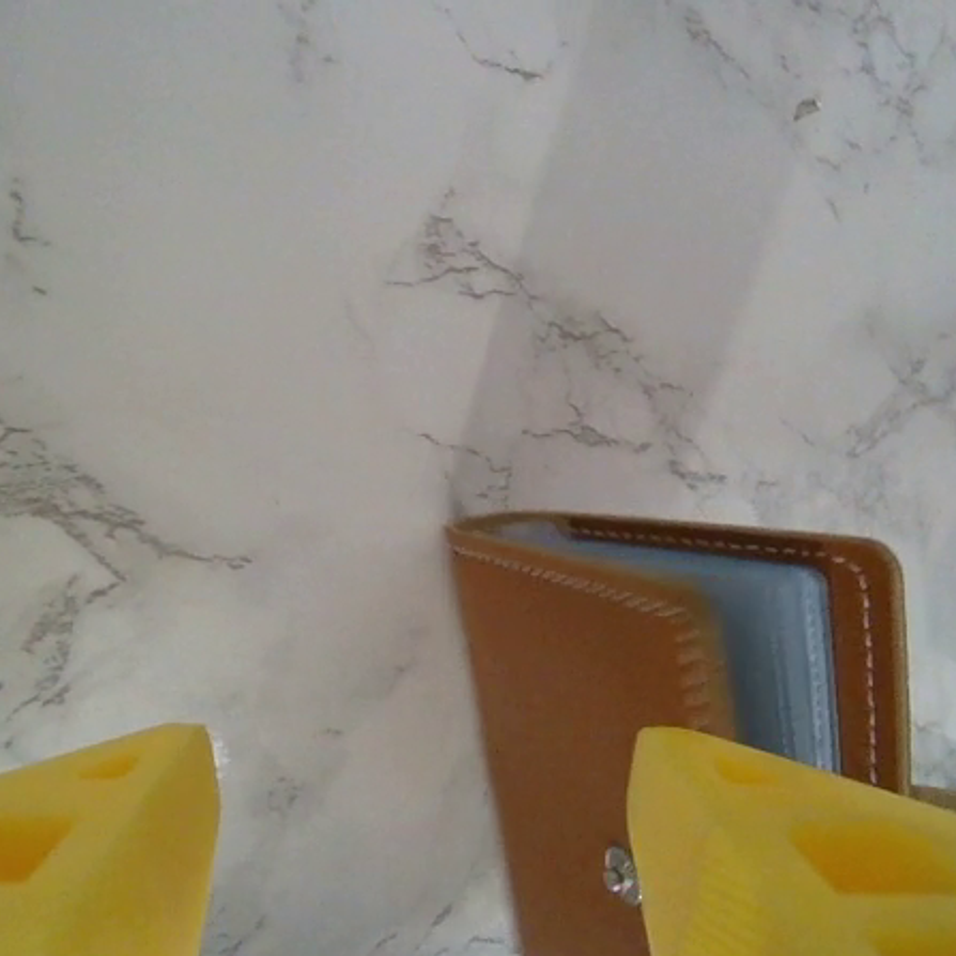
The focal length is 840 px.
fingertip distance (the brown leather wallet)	2 inches
